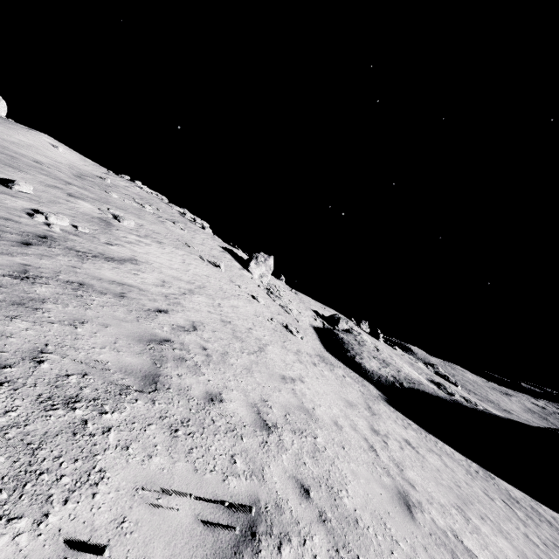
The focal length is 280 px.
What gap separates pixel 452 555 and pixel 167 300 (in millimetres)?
9456

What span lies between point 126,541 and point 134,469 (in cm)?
69

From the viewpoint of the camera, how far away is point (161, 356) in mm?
5383

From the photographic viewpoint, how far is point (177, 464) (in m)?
3.12

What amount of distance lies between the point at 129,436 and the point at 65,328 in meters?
2.39

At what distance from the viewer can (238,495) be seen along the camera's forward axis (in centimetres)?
318

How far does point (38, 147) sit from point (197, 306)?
92.5ft

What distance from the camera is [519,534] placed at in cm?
798

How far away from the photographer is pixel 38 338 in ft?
12.6

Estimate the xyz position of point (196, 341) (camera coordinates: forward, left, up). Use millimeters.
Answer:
(7293, 2176, -1630)

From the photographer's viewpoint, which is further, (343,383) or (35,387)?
(343,383)

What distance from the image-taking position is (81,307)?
18.3ft

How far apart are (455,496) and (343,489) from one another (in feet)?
18.4

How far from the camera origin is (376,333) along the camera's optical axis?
221 feet

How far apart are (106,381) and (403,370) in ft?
88.8

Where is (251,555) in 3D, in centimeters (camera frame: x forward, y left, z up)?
(258, 25, -255)

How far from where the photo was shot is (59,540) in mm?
1916

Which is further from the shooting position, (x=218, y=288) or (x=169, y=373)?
(x=218, y=288)

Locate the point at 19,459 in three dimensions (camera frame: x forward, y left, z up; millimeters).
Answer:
(2256, 2097, -1456)

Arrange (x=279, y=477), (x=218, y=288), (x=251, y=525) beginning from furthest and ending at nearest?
(x=218, y=288)
(x=279, y=477)
(x=251, y=525)

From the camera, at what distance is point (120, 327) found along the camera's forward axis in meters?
5.59

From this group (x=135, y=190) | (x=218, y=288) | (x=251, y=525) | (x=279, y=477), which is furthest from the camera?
(x=135, y=190)

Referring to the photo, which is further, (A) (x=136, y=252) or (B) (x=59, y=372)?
(A) (x=136, y=252)
